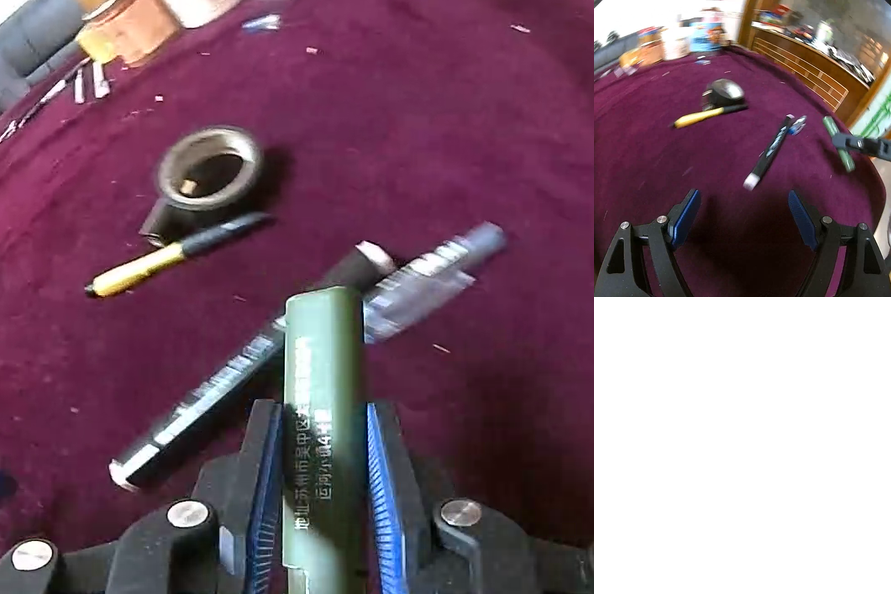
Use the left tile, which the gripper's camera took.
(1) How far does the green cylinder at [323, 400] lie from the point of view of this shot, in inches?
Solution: about 4.3 in
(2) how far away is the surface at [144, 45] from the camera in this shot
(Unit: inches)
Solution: about 19.5 in
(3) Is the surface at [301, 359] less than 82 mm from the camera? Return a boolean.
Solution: false
